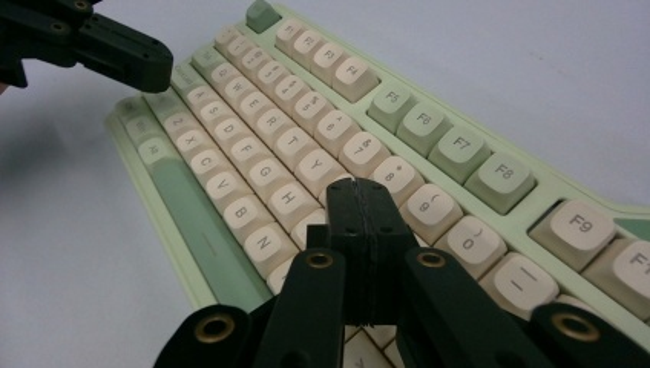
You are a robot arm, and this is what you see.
Point column 95, row 330 lies at roughly 158 millimetres from the camera.
In camera coordinates, point column 66, row 275 has a depth of 178 millimetres.
Between point column 66, row 275 and point column 456, row 55, the distance is 261 millimetres.
Looking at point column 485, row 177 and point column 456, row 55, the camera sits closer to point column 485, row 177.
For point column 540, row 154 versus point column 613, row 322, the deeper object is point column 540, row 154.
Point column 485, row 177 and point column 95, row 330 are 186 millimetres apart.
The depth at point column 39, row 316 is 168 millimetres.
